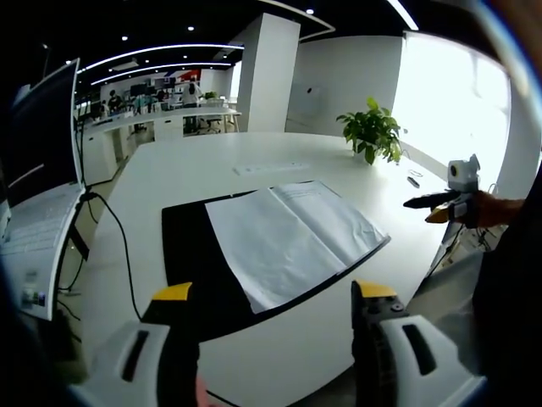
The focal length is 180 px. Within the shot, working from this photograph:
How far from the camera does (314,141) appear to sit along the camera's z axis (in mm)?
1154

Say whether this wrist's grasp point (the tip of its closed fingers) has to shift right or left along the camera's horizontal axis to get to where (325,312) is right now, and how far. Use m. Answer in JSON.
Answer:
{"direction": "right", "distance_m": 0.077}

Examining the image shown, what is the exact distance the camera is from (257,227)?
36.7 cm

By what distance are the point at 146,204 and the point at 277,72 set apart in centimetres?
293.6

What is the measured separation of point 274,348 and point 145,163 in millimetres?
761

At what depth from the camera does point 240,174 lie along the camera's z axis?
0.57 m

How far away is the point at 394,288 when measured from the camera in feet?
0.85

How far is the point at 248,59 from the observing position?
2230 mm

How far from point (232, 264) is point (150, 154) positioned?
72.0 centimetres

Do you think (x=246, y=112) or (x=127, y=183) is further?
(x=246, y=112)

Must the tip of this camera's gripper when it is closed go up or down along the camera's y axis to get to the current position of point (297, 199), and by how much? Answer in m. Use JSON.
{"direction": "up", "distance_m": 0.069}

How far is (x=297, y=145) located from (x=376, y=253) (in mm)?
775

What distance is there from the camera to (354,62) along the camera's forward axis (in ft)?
6.63

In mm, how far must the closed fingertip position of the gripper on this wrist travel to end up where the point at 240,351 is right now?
148

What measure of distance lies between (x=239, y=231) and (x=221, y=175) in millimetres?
260

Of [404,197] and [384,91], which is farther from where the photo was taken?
[384,91]

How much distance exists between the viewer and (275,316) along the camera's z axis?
0.717 feet

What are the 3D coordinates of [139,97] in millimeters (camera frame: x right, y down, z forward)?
(-3829, -3017, 3333)

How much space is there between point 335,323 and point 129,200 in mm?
558

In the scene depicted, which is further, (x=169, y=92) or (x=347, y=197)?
(x=169, y=92)

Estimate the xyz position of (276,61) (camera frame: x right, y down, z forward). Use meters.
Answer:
(0.054, -2.291, 2.212)

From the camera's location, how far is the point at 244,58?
2.32 meters

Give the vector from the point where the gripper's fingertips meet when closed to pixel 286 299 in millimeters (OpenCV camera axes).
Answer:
(17, 87, 126)

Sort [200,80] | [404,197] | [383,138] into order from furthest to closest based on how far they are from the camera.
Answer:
[200,80] → [383,138] → [404,197]

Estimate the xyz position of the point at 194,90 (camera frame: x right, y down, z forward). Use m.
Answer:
(-1.950, -2.799, 3.454)

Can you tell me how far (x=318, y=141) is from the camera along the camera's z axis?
45.98 inches

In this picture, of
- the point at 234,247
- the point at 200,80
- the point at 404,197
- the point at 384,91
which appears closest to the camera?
the point at 234,247
